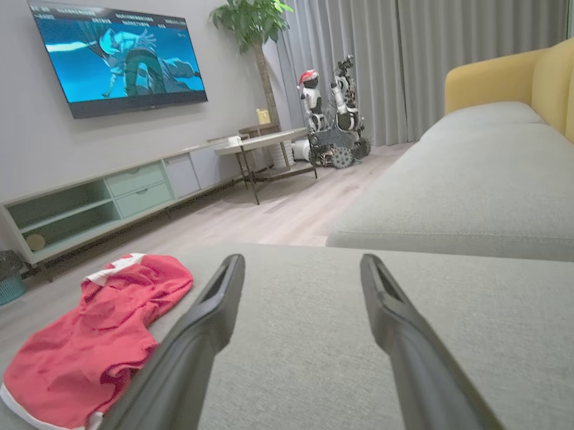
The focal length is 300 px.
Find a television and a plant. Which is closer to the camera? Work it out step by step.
Television: pixel (122, 54), depth: about 219.3 cm
Plant: pixel (252, 18), depth: about 294.6 cm
Comparison: 219.3 < 294.6
Closer to the camera: television
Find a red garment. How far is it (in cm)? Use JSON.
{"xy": [69, 386], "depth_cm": 28.1}
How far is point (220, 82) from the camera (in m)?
3.02
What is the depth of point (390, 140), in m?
3.57
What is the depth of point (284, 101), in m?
3.86
